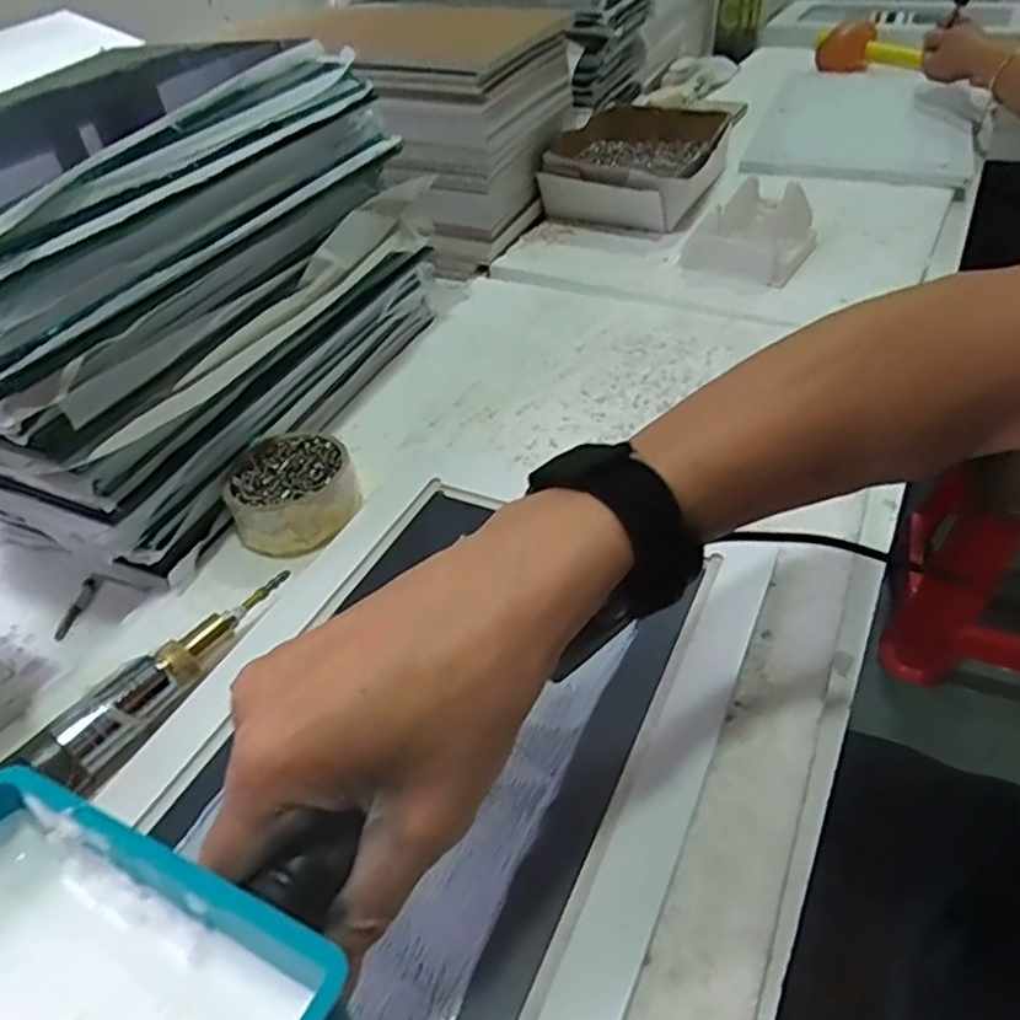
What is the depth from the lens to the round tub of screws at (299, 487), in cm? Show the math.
Opposite edges: (221, 495), (361, 495)
Physical size across the line of sight ~ 9.4 cm
Apparent size = 361 - 221 = 140 px
Focal length ~ 740 px
Distance from the camera = focal length * physical size / apparent size = 740 * 9.4 / 140 = 49.7 cm
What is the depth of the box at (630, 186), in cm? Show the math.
Opposite edges: (542, 157), (724, 168)
Physical size across the line of sight ~ 21.6 cm
Apparent size = sqrt((724 - 542)**2 + (168 - 157)**2) = 182 px
Distance from the camera = focal length * physical size / apparent size = 740 * 21.6 / 182 = 87.8 cm
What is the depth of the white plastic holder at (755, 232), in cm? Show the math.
Opposite edges: (684, 243), (815, 243)
Physical size across the line of sight ~ 13.1 cm
Apparent size = 815 - 684 = 131 px
Distance from the camera = focal length * physical size / apparent size = 740 * 13.1 / 131 = 74.0 cm
